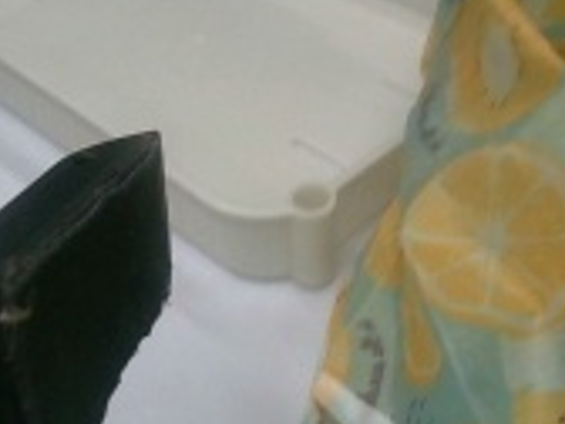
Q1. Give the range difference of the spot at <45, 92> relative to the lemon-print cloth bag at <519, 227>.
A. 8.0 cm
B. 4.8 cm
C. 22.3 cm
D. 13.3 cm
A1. D

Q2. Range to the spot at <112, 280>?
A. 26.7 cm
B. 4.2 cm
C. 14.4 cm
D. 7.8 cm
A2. D

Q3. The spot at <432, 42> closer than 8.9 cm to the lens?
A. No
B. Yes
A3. A

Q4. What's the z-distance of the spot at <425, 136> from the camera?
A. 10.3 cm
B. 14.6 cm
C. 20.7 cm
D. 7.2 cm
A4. C

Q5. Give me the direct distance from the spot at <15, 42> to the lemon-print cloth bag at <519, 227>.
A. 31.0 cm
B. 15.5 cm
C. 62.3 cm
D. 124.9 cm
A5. A

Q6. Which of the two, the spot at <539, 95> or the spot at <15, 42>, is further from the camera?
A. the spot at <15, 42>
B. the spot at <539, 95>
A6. A

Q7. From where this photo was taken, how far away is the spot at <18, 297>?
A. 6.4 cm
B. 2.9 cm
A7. A

